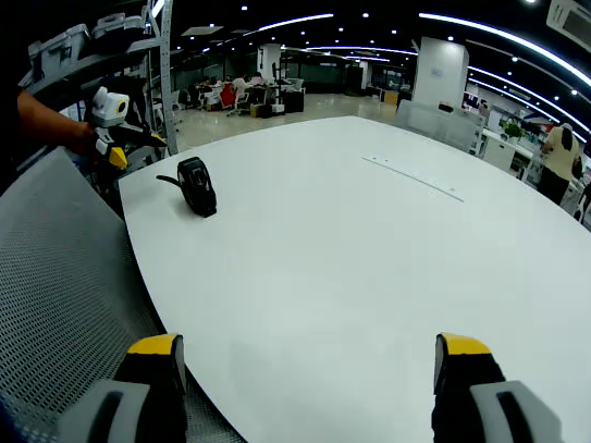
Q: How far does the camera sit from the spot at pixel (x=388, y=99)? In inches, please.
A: 207.4
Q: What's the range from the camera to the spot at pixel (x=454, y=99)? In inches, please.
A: 150.8
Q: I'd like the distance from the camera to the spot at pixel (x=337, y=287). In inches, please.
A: 10.1
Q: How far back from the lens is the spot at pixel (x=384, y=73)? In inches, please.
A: 202.1
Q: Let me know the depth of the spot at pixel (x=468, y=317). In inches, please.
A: 8.1
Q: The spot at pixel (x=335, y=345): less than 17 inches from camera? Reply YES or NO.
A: YES
